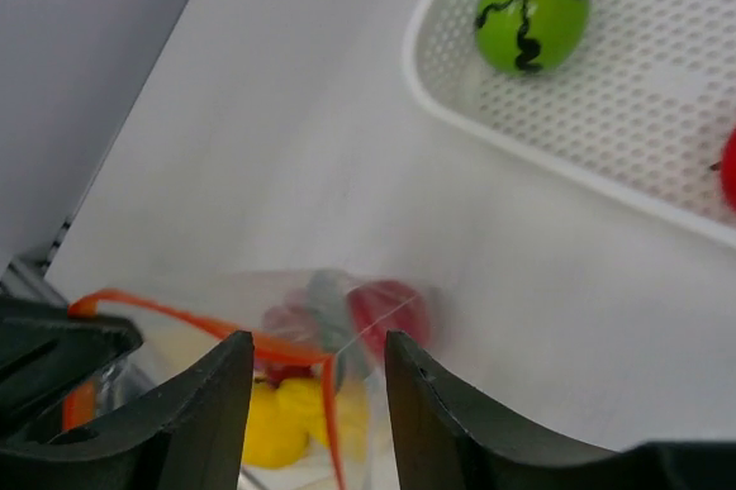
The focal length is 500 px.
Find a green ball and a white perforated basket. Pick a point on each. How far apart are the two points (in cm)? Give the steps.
Green ball: pixel (535, 4), depth ≈ 34.6 cm
White perforated basket: pixel (632, 120), depth ≈ 37.4 cm
Difference across the image ≈ 11.3 cm
Depth difference = 37.4 - 34.6 = 2.8 cm
Straight-line distance = √(difference across the image² + depth difference²) = √(11.3² + 2.8²) = 11.6 cm
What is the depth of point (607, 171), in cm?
37.6
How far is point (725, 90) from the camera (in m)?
0.351
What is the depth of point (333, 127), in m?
0.499
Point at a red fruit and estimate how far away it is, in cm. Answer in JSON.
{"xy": [383, 305], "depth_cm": 39.3}
